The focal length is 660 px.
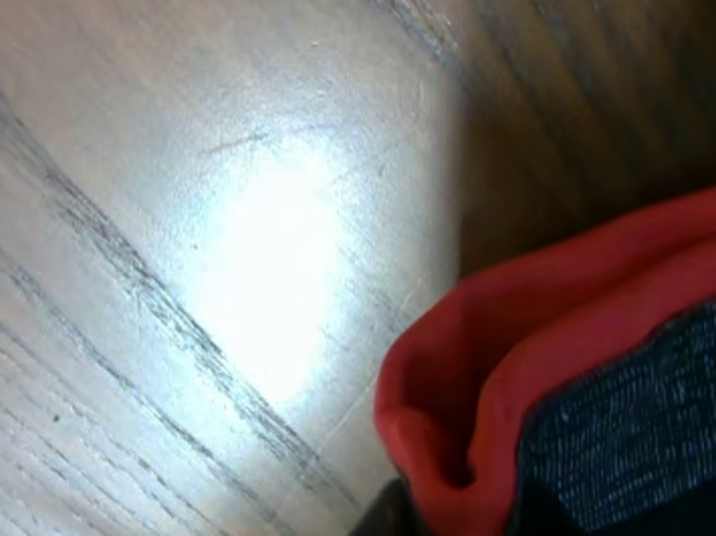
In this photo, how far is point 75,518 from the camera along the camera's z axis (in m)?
0.149

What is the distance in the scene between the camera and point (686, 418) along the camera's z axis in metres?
0.100

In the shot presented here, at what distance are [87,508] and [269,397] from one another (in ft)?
0.170

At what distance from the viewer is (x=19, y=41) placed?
109 millimetres

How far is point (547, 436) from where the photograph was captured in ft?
0.321

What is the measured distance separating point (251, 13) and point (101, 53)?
0.081 ft

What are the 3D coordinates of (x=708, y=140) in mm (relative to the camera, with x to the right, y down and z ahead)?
(53, -20, 93)

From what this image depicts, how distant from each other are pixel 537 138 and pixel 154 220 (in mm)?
65

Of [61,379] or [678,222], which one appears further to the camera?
[61,379]

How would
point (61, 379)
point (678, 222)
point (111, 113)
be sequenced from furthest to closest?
point (61, 379), point (111, 113), point (678, 222)

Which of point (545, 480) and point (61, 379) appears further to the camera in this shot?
point (61, 379)

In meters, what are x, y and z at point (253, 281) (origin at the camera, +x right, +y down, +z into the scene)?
(-0.017, 0.002, 0.118)

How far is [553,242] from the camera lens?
104mm

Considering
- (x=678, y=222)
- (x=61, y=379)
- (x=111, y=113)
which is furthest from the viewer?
(x=61, y=379)

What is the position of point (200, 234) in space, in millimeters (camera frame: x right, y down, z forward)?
(-26, -6, 116)

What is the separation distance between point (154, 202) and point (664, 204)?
8.2 cm

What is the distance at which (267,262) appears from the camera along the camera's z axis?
11.6cm

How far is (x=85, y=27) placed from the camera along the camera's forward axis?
10.6 centimetres

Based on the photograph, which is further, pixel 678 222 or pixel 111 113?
pixel 111 113

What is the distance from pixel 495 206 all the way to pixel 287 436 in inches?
2.41

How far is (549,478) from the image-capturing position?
0.102m

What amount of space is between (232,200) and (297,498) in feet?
0.207

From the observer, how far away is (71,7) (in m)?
0.106
